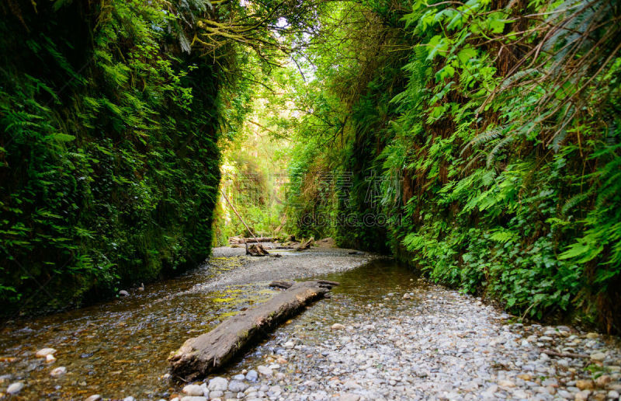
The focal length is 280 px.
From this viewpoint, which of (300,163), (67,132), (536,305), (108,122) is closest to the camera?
(536,305)

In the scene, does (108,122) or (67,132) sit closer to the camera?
(67,132)

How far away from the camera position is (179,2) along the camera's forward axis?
5.99 meters

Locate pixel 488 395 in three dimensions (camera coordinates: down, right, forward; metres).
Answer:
(1.29, 1.18, 1.83)

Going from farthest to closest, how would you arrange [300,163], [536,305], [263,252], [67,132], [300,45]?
1. [300,163]
2. [263,252]
3. [300,45]
4. [67,132]
5. [536,305]

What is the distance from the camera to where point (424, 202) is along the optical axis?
6.25 metres

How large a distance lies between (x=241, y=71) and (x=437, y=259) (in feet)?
26.2

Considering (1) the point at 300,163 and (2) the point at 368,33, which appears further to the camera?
(1) the point at 300,163

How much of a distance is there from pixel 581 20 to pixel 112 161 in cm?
560

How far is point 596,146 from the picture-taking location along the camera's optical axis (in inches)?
90.3

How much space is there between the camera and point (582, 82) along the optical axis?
2.13 m

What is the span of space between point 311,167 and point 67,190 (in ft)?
45.6

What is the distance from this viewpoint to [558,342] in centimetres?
235

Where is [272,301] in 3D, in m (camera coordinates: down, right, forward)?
(1.41, -0.54, 3.88)

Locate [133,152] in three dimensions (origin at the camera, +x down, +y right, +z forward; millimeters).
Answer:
(-862, -3190, 4988)

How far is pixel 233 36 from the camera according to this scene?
6.62 metres

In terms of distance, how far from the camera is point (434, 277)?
17.3 feet

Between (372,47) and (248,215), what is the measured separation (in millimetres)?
15767

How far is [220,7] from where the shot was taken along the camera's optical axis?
7617 mm

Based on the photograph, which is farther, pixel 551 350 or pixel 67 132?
pixel 67 132

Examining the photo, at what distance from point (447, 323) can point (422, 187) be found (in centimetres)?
346

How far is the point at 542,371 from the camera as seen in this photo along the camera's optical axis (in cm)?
203

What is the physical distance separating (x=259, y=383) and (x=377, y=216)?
31.2 ft
